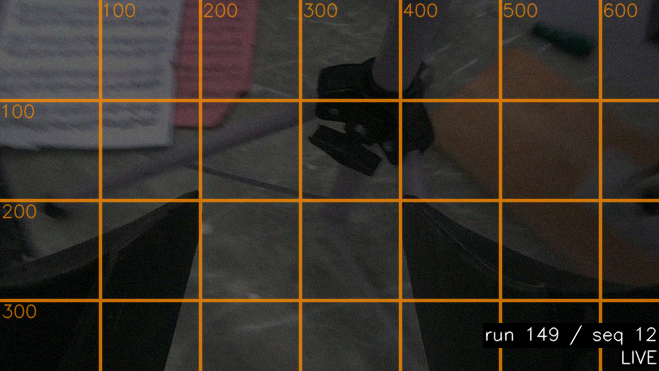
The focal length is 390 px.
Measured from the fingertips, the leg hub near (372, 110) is two inches away.
